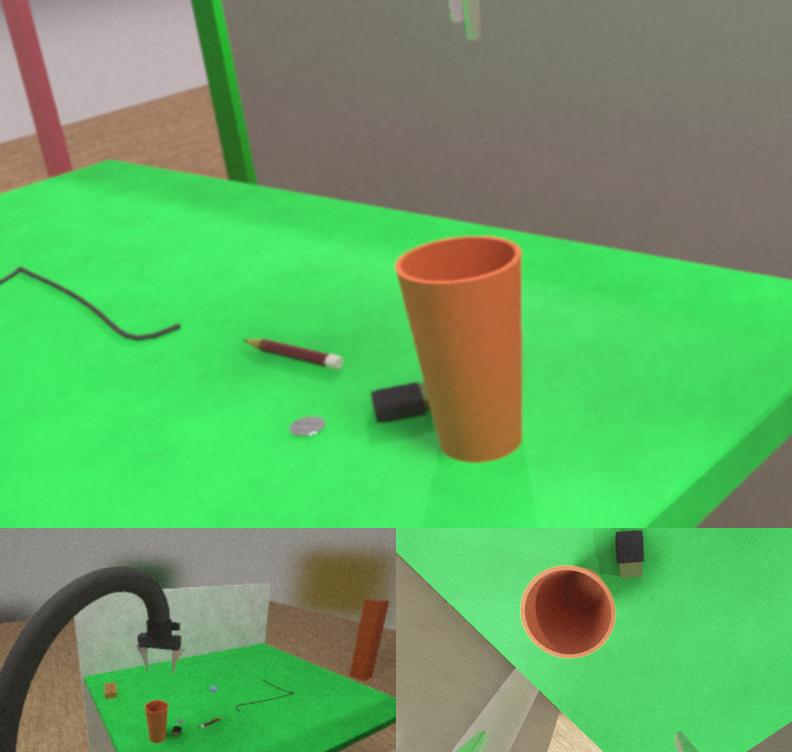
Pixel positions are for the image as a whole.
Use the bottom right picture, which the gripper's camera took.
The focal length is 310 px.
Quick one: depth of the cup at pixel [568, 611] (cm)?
Depth: 30.6 centimeters.

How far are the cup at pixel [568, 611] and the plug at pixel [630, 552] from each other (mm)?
approx 83 millimeters

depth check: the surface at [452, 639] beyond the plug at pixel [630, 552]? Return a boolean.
True

